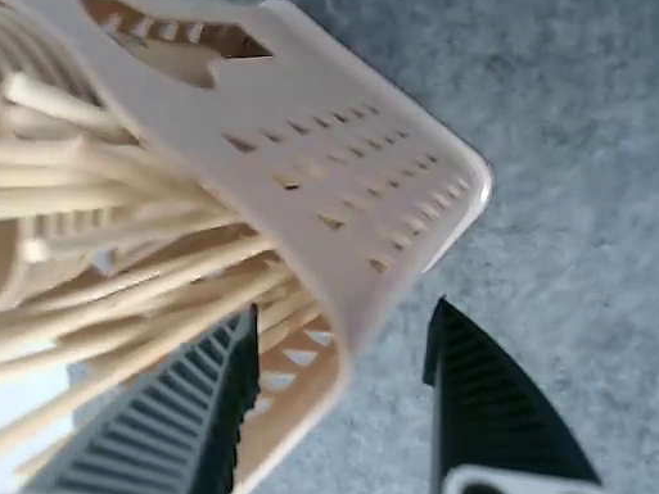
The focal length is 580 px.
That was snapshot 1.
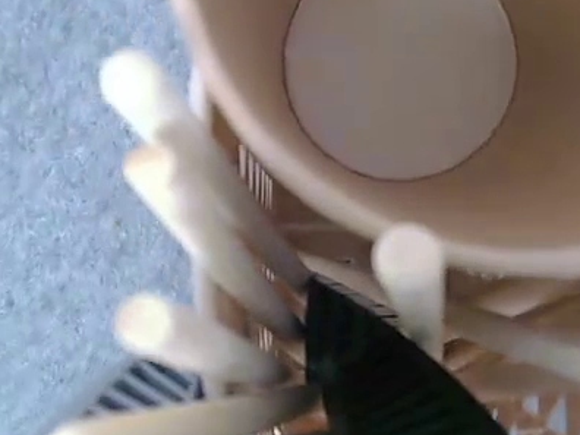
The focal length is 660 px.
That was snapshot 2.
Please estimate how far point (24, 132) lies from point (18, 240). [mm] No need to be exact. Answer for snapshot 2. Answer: 41
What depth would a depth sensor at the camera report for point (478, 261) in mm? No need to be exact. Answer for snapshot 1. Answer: 251
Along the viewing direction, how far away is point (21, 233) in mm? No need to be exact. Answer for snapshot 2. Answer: 251
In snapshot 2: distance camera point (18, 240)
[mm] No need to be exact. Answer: 251
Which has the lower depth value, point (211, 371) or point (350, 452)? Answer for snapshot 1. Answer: point (211, 371)
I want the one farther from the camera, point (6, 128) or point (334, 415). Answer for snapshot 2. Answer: point (6, 128)
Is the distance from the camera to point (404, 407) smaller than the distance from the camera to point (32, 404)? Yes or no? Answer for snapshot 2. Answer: yes
